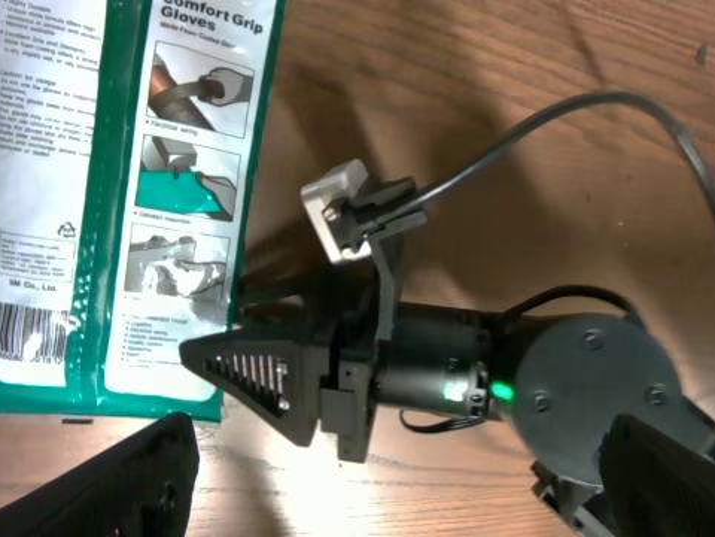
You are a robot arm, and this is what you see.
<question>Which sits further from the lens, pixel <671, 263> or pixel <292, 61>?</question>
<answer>Pixel <671, 263></answer>
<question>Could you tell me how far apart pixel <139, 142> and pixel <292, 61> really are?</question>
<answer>Approximately 9.8 cm</answer>
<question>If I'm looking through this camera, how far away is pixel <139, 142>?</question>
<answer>Approximately 26.8 cm</answer>
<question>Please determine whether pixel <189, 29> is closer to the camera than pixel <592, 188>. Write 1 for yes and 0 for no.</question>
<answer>1</answer>
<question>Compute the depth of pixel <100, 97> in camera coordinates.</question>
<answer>Approximately 26.4 cm</answer>
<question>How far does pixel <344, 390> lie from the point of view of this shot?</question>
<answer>Approximately 21.7 cm</answer>
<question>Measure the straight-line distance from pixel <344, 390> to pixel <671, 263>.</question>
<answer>Approximately 31.7 cm</answer>
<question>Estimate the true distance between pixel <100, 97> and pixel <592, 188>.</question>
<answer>Approximately 32.4 cm</answer>
